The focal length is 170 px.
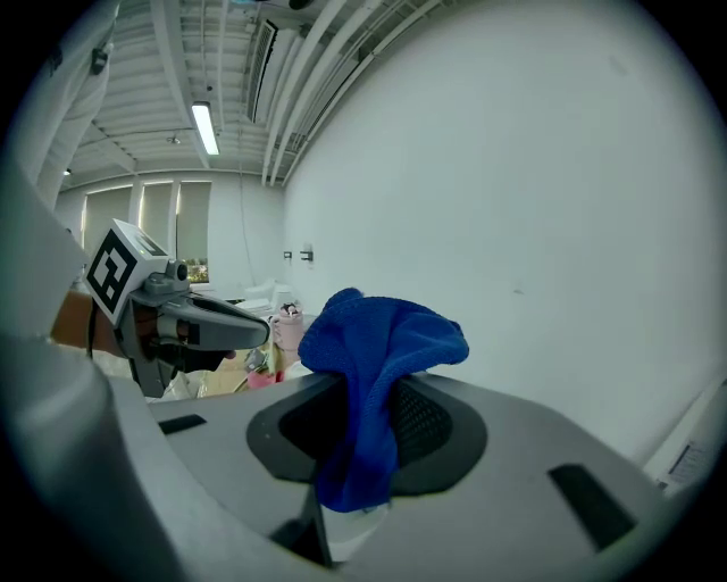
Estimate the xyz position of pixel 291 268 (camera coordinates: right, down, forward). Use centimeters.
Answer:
(-120.4, -27.2, 263.2)

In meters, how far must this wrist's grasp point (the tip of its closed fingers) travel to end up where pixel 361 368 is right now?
0.010

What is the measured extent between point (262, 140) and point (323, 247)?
7.973 ft

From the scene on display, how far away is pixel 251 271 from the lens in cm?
323.7

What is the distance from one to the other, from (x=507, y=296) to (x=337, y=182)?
134.0 centimetres

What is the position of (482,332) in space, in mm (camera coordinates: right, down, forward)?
(366, 148, 472)

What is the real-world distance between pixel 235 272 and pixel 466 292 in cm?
398.2

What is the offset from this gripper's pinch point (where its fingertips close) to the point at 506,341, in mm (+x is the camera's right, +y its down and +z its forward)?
(417, 111, 302)

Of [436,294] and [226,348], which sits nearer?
[226,348]

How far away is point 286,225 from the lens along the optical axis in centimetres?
286.9

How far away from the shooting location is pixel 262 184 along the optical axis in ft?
9.969

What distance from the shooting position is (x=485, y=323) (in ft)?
1.520

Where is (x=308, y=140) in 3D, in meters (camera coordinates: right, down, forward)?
(-0.735, -1.851, 1.741)

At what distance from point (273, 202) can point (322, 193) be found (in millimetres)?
2533

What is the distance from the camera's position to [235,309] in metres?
0.160

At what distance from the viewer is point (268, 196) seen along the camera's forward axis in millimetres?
3171

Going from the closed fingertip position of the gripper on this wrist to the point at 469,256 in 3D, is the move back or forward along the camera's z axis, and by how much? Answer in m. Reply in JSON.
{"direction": "forward", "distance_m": 0.393}

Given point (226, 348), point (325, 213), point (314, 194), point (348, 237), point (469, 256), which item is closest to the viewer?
point (226, 348)

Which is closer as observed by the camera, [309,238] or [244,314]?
[244,314]

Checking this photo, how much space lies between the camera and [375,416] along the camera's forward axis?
0.095 meters

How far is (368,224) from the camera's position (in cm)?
94.4

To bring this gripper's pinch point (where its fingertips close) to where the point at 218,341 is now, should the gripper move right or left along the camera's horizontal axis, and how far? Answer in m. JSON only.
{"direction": "left", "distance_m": 0.120}

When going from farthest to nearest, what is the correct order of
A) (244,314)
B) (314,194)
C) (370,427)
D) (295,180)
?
(295,180)
(314,194)
(244,314)
(370,427)

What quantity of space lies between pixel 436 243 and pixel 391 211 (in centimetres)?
30.8

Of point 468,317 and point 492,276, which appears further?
point 468,317

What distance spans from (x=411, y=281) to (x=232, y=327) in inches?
26.11

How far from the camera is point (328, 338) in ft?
0.338
